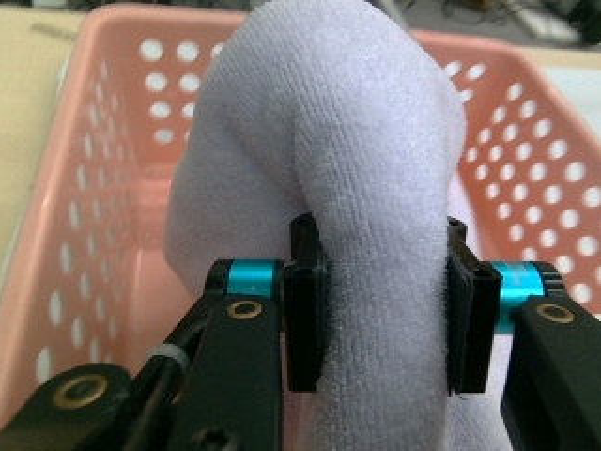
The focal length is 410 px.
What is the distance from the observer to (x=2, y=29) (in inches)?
12.73

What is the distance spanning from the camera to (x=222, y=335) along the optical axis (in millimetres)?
65

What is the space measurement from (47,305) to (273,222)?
6.4cm

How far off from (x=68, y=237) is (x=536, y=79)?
216 millimetres

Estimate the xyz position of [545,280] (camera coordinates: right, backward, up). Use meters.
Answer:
(0.049, -0.077, -0.011)

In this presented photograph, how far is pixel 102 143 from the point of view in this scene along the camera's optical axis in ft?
0.538

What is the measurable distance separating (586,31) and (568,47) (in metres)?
0.205

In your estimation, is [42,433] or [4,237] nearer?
[42,433]

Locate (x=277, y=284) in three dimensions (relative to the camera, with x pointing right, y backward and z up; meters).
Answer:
(-0.004, -0.082, -0.012)

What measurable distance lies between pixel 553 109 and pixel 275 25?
16.1cm

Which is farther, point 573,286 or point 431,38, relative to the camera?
point 431,38

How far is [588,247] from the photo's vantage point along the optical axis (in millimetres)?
173

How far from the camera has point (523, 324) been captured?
2.63 inches

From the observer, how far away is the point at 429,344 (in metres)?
0.076

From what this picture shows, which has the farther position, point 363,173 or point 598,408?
point 363,173

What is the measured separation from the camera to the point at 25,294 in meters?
0.104

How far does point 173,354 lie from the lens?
6.7 centimetres

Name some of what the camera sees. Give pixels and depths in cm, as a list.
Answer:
- towel [331, 141]: 8.3 cm
- basket [573, 188]: 17.8 cm
